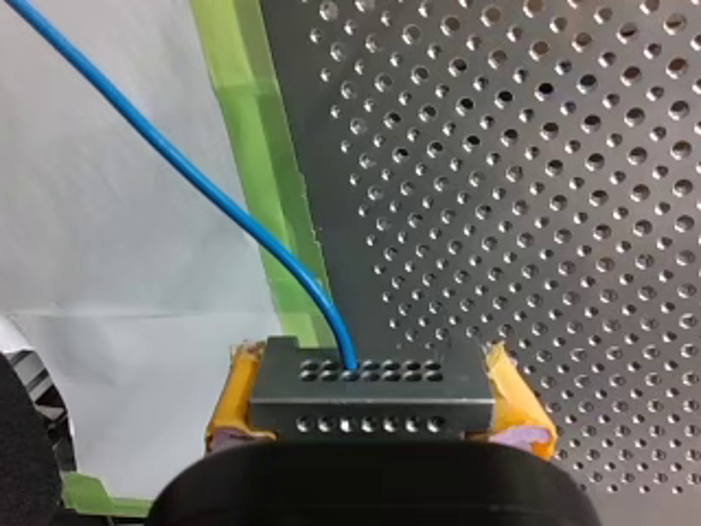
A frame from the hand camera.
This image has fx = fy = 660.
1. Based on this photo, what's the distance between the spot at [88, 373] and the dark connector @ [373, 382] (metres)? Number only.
0.530
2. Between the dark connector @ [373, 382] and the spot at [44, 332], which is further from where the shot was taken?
spot at [44, 332]
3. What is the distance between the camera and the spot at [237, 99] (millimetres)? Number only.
384
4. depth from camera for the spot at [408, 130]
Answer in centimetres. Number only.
36.3
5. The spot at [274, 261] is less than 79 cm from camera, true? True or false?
true
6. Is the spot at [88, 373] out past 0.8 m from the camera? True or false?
false
